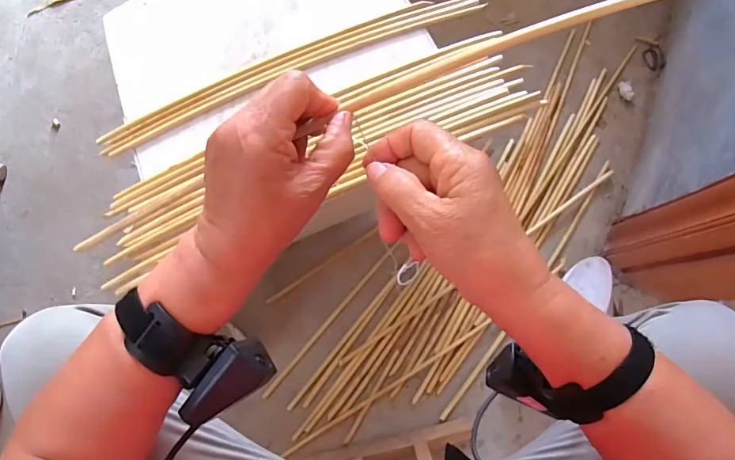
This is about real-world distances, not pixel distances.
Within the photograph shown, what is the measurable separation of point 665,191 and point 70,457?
31.01 inches

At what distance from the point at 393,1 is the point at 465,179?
445mm

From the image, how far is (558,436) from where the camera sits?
15.90 inches

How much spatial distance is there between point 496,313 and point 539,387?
7.0 centimetres

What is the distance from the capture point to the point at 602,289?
72.4cm

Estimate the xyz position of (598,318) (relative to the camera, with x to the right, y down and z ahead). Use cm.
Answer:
(13.0, 4.7, 24.9)

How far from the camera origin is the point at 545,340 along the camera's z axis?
0.250m

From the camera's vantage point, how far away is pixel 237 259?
10.27 inches

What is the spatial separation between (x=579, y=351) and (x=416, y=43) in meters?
0.462

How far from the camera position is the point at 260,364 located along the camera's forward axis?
28.5 centimetres

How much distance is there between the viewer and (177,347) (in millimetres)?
271

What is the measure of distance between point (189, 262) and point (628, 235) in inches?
27.67

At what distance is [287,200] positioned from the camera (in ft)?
0.848

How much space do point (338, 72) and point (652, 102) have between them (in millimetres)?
651

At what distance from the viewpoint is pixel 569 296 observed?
0.250 m

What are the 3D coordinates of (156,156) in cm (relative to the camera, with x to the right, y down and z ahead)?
(-26.7, -9.8, 57.6)

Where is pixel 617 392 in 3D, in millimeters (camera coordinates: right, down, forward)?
(146, 90, 244)

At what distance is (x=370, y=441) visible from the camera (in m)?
0.728
